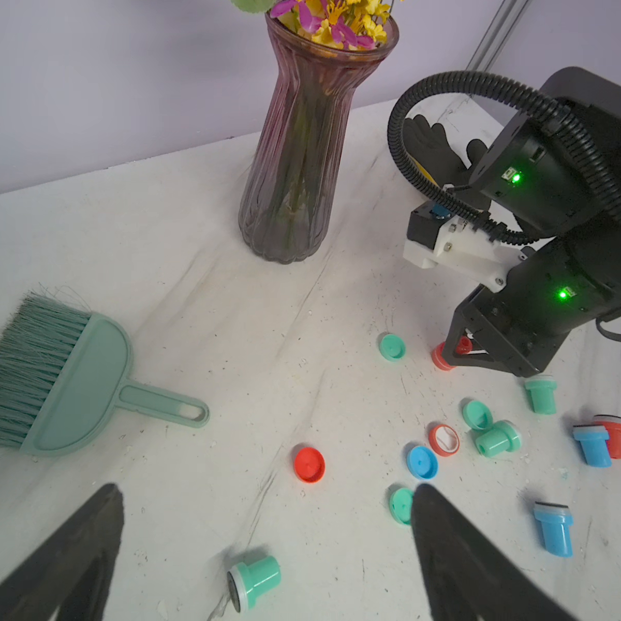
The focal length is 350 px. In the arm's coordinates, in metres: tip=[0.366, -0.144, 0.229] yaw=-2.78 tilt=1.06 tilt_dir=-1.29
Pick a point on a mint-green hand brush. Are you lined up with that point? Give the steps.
Mint-green hand brush: at (43, 395)
Spot straight below the gripper: (236, 536)
Error right in the picture ≈ -0.165 m
Error up in the picture ≈ 0.092 m
Picture right, in the arm's axes = (cos(yaw), sin(yaw)) = (cos(-2.78), sin(-2.78)) = (-0.935, -0.354)
Picture up, in the arm's axes = (-sin(yaw), cos(yaw)) = (0.354, -0.935)
Move = error right · picture right + error up · picture up = -0.165 · (-0.935, -0.354) + 0.092 · (0.354, -0.935) = (0.187, -0.028) m
Goal = tip + move = (0.366, -0.144) + (0.187, -0.028) = (0.553, -0.172) m
Length of the move = √(0.187² + (-0.028)²) = 0.189 m
Lined up (within 0.02 m)? 0.189 ≥ 0.02, so no
